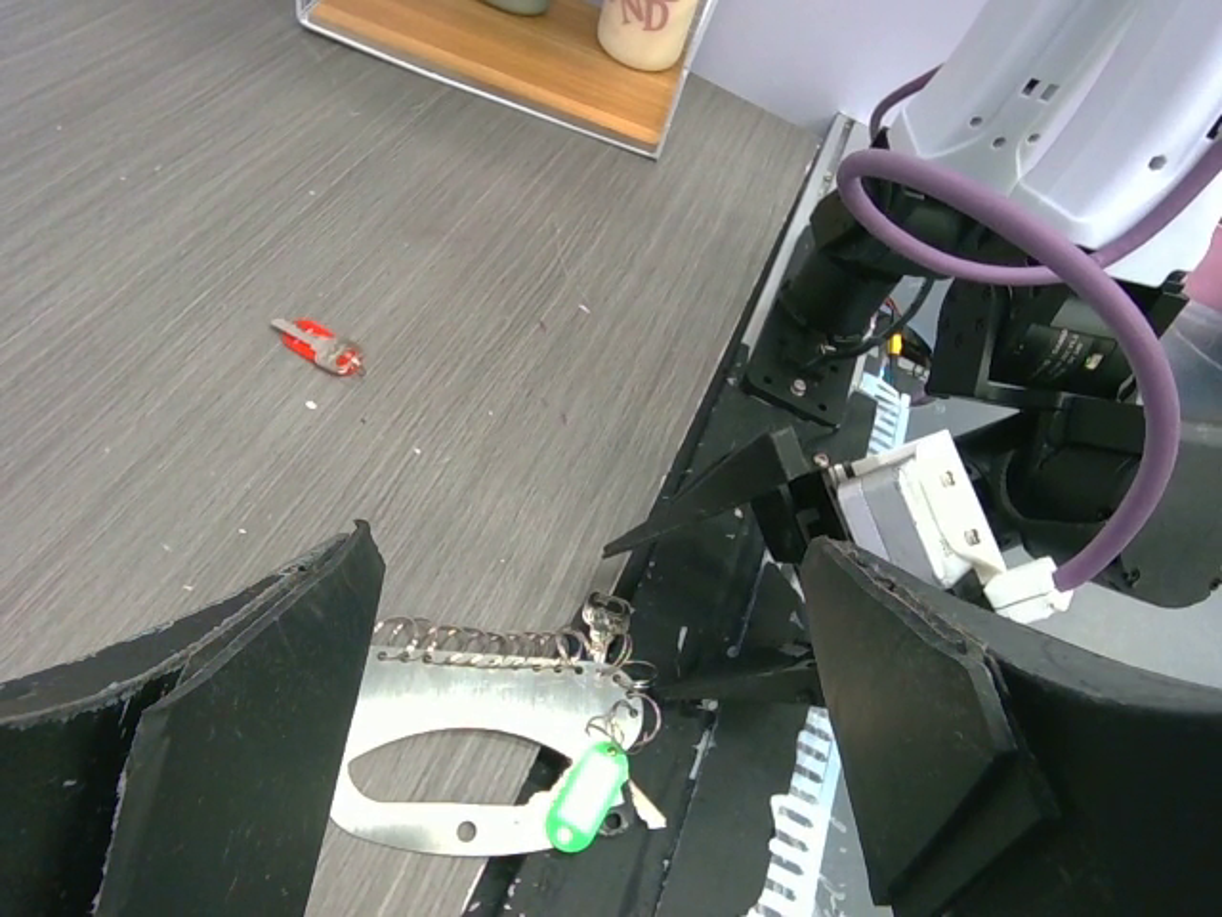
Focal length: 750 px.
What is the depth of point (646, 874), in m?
0.318
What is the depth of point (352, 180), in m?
0.506
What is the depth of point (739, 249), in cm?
57.8
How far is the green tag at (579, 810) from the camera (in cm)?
30.4
